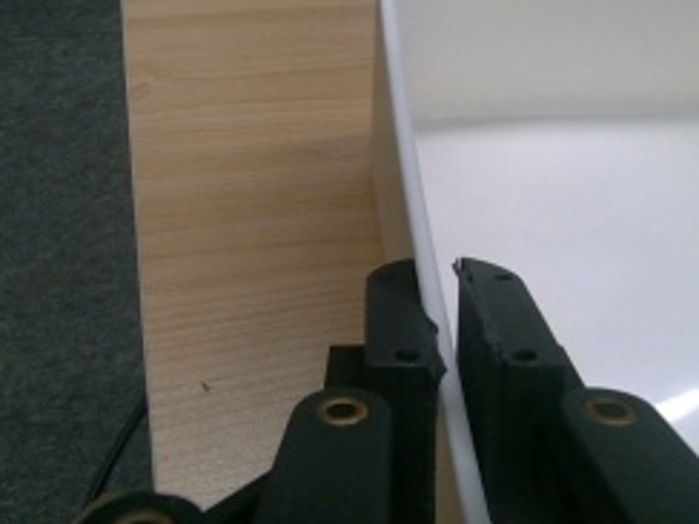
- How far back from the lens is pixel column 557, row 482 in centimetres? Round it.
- Approximately 7 centimeters
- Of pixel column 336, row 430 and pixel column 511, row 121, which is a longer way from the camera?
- Pixel column 511, row 121
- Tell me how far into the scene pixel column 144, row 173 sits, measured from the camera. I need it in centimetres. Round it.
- Approximately 21 centimeters
